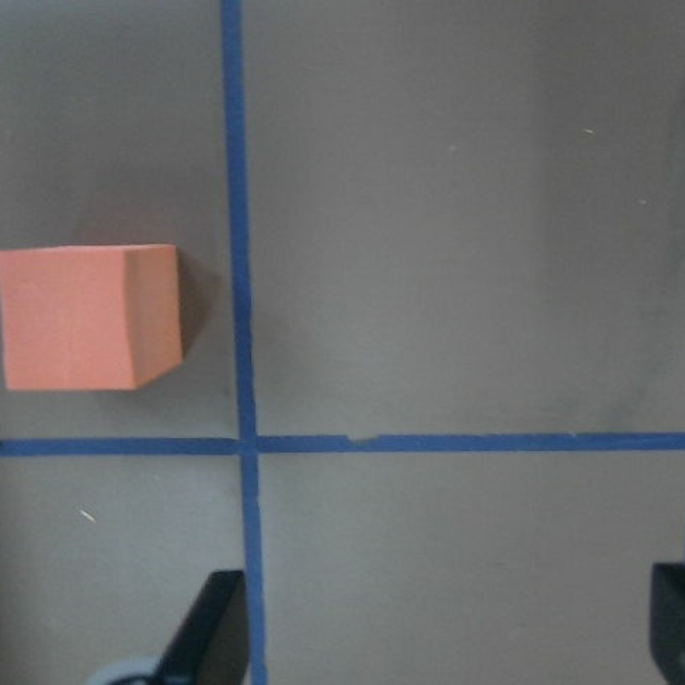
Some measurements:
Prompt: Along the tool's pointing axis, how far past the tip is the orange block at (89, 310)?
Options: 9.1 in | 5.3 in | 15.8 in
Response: 5.3 in

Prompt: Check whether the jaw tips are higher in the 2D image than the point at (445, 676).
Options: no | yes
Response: yes

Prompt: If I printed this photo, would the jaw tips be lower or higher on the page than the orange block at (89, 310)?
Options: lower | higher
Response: lower

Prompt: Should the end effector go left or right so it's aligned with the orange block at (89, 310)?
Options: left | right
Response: left

